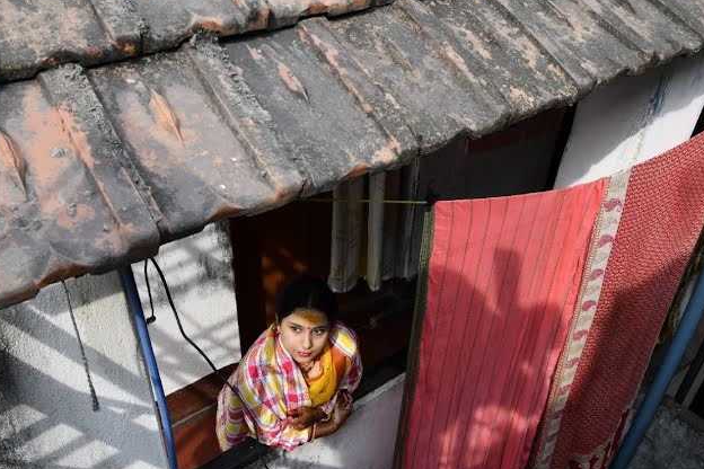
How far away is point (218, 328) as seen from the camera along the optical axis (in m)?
3.56

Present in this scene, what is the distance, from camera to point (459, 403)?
3603 mm

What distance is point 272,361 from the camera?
11.2ft

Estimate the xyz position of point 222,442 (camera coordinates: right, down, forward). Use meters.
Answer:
(-0.77, 1.24, 3.61)

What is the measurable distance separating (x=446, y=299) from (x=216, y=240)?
4.00 ft

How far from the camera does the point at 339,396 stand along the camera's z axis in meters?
4.01

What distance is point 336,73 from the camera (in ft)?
6.42

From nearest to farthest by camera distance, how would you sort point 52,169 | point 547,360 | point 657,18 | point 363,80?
point 52,169 < point 363,80 < point 657,18 < point 547,360

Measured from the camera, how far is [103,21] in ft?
5.67

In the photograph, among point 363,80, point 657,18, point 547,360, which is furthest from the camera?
point 547,360

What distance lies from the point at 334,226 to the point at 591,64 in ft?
5.99

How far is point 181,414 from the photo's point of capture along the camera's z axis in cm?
386

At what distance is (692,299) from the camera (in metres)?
4.86

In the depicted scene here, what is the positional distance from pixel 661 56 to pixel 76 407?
295 centimetres

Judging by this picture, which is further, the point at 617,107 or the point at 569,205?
the point at 617,107

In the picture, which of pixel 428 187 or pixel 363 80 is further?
pixel 428 187

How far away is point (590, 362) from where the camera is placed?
4.03m

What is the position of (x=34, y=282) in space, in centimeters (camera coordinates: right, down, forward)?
(-72, 11, 135)

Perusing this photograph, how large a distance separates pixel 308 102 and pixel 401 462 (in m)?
2.68

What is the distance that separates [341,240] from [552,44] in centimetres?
185

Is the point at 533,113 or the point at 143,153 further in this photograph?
the point at 533,113

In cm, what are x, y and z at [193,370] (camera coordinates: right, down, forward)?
(-94, 81, 358)

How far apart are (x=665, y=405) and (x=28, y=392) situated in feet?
20.4
